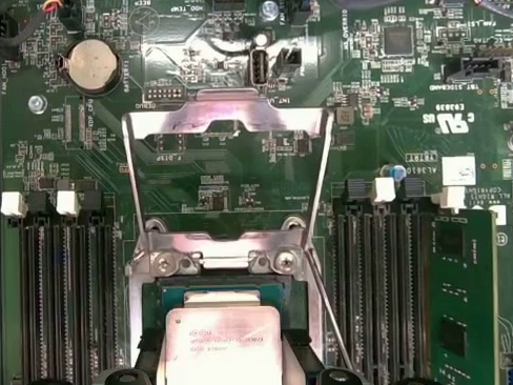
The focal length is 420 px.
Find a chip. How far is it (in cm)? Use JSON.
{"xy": [397, 37], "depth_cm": 16.7}
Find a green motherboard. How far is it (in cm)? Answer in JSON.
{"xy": [428, 85], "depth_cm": 16.6}
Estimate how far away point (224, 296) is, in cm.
15.9
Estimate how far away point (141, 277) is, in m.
0.164
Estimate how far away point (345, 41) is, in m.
0.167
